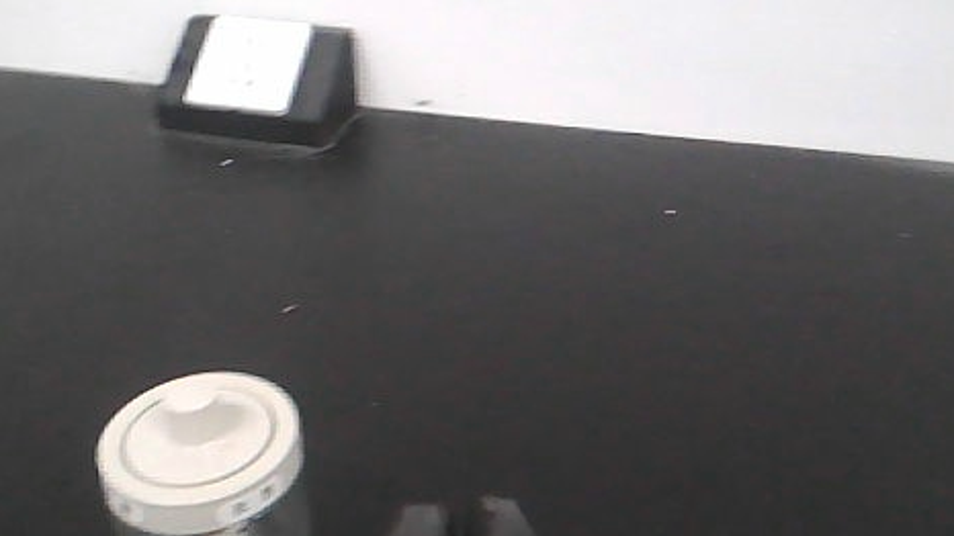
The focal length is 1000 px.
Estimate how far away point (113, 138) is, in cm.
83.1
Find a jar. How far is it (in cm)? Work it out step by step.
Location: (201, 522)
Edge pixels: (112, 513), (304, 481)
Span in the image = sqrt((304 - 112)**2 + (513 - 481)**2) = 195 px
Real span ~ 7.5 cm
Depth = focal length * real span / span in the image = 1000 * 7.5 / 195 = 38.5 cm
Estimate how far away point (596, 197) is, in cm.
73.9
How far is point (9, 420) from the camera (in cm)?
54.4
